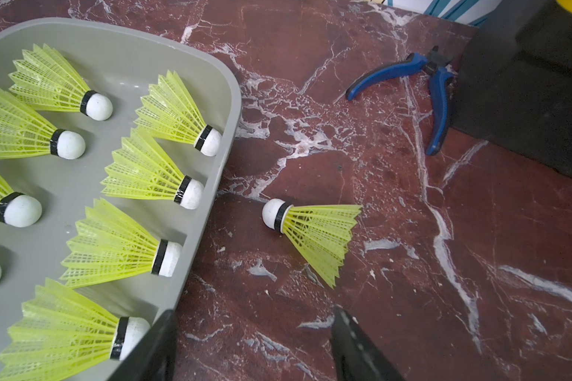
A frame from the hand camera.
Operator: How far ahead of your fingertips is the neon yellow-green plastic shuttlecock at (67, 334), counting only the way the gripper faces?
Robot: around 3.8cm
Operator: Robot, is the pliers under 10cm from your finger tips?
Robot: no
Operator: What two moves in the plane normal to the approach direction would put the TCP in line with the neon yellow-green plastic shuttlecock at (67, 334)?
Robot: 12.0cm to the left, 6.6cm down
